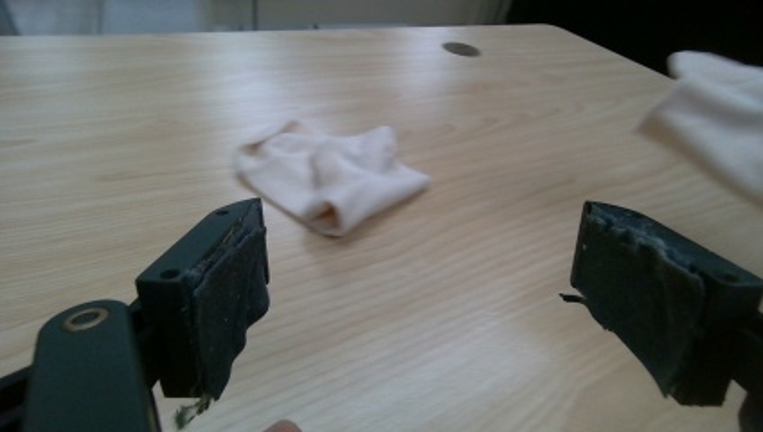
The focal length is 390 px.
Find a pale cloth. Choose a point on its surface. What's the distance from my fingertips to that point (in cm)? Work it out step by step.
Where the fingertips would meet: pixel (414, 242), depth ≈ 11.4 cm
Pale cloth: pixel (330, 177), depth ≈ 23.6 cm
Forward = object depth - fingertip depth = 23.6 - 11.4 = 12.2 cm
Right of the fingertips ≈ -4.1 cm
Down from the fingertips ≈ -3.1 cm
Total distance = √(forward² + right² + down²) = √(12.2² + (-4.1)² + (-3.1)²) = 13.2 cm
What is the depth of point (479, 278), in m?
0.209
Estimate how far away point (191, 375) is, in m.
0.068
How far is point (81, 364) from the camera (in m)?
0.053
